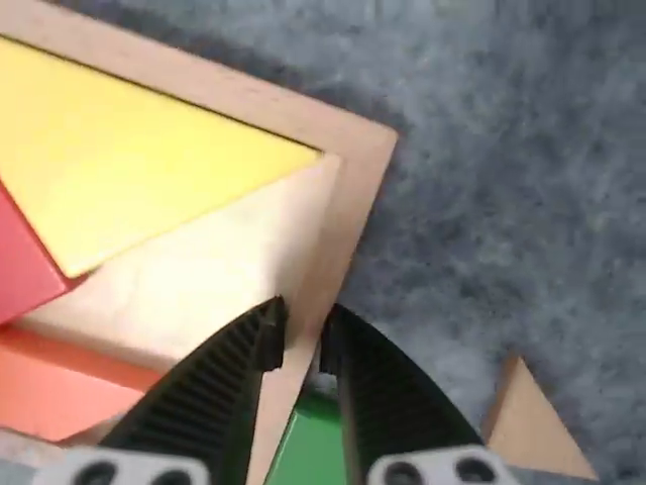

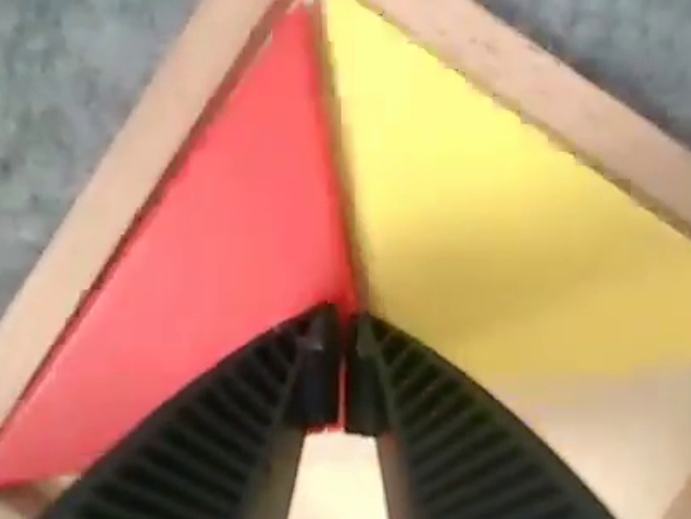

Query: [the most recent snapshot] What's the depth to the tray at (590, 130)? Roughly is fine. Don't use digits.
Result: one hundred twenty millimetres
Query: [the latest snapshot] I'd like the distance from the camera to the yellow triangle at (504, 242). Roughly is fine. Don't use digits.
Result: one hundred twenty-five millimetres
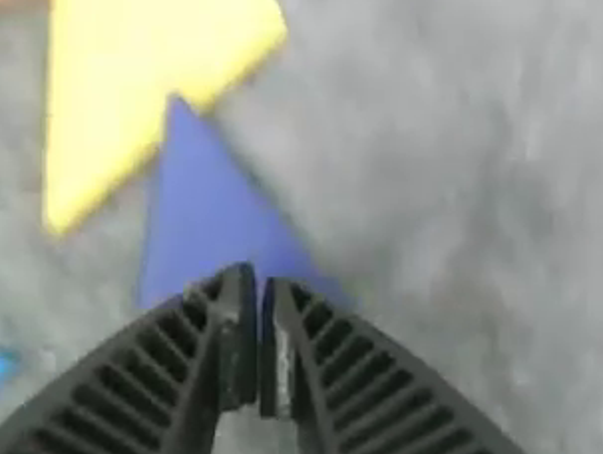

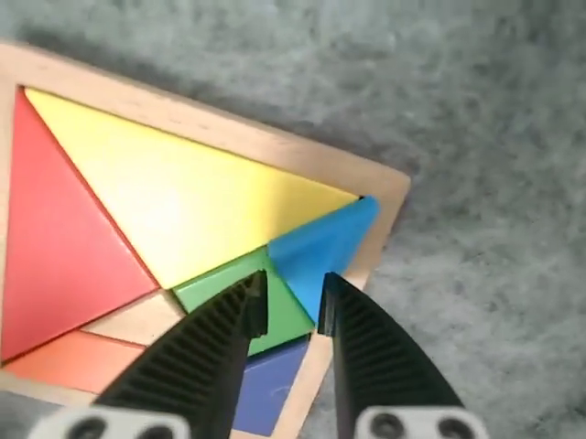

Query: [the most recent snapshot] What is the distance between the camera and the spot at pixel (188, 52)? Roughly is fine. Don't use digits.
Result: one hundred sixteen millimetres
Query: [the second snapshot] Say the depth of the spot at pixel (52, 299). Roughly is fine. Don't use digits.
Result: one hundred thirty-four millimetres
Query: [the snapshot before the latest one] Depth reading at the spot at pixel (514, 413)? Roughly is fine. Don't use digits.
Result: one hundred ninety-six millimetres
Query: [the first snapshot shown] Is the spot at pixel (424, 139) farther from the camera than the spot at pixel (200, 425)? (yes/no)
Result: yes
